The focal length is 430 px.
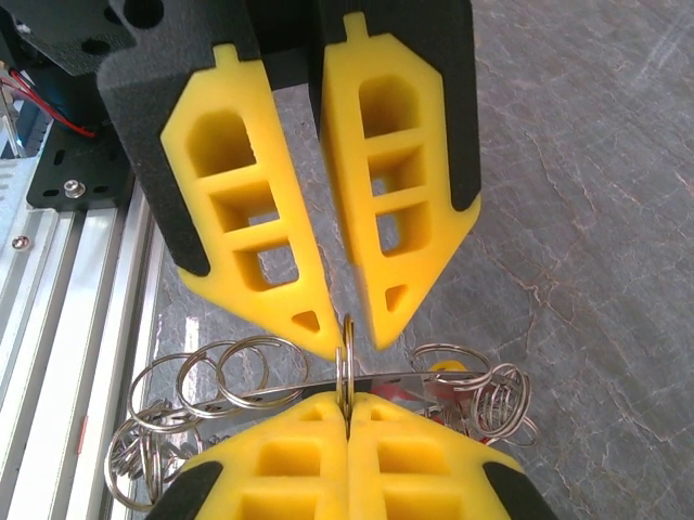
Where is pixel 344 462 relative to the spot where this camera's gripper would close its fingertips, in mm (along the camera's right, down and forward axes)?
(-1, -4, -29)

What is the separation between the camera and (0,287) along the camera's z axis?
0.893 ft

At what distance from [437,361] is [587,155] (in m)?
0.22

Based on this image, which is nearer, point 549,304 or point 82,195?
point 549,304

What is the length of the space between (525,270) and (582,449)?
111mm

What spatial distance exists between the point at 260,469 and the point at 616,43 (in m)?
0.51

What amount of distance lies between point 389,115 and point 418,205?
0.02 m

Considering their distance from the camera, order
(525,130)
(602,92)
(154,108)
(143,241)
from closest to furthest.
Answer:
(154,108) < (143,241) < (525,130) < (602,92)

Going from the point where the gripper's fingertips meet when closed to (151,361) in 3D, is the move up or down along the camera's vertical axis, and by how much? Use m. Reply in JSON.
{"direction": "down", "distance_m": 0.027}

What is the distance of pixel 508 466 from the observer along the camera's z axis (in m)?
0.06

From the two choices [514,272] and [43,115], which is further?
[43,115]

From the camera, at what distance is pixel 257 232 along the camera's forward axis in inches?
3.11

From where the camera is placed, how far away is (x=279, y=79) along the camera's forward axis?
0.12 metres

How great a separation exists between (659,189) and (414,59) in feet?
1.09

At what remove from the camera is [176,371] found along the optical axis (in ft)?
0.81

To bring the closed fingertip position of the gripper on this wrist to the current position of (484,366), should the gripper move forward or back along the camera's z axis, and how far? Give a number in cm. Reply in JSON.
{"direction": "forward", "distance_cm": 15.4}

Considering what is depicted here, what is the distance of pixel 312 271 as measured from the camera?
8.3 centimetres

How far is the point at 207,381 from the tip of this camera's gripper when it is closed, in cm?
17.6

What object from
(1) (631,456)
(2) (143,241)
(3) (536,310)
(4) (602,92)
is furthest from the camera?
(4) (602,92)

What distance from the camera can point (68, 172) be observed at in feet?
1.02

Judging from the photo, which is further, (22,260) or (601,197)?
(601,197)

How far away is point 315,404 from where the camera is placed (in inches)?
3.29

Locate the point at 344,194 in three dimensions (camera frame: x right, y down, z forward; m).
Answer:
(-0.001, -0.012, 0.082)

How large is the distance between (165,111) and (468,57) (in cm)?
5.4

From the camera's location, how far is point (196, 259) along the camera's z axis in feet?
0.26

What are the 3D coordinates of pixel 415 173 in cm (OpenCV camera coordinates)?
(1.3, -1.7, 8.6)

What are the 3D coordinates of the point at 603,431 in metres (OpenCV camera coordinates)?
(0.139, 0.097, 0.231)
